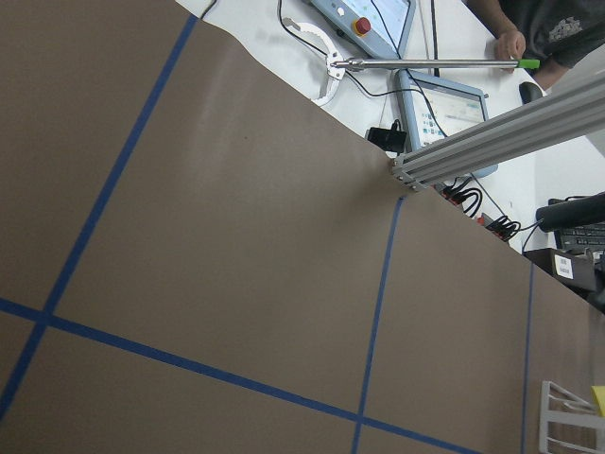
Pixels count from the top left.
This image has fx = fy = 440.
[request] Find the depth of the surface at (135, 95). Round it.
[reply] I'd say 49 centimetres.
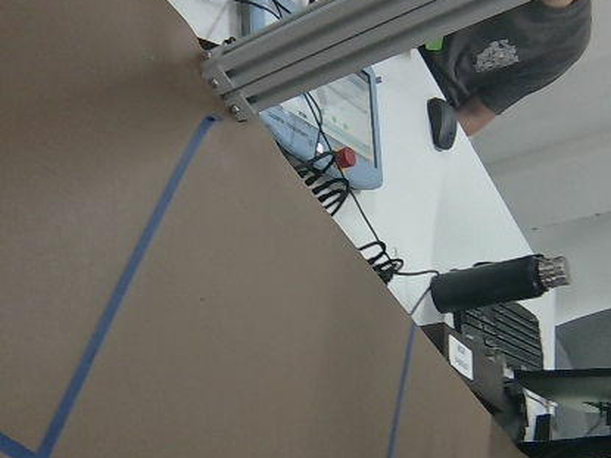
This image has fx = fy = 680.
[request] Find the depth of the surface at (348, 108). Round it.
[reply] I'd say 103 centimetres.
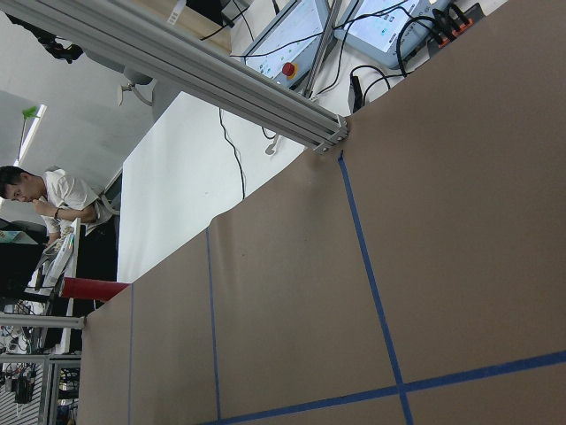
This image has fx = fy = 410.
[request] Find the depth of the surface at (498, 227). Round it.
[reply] I'd say 45 centimetres.
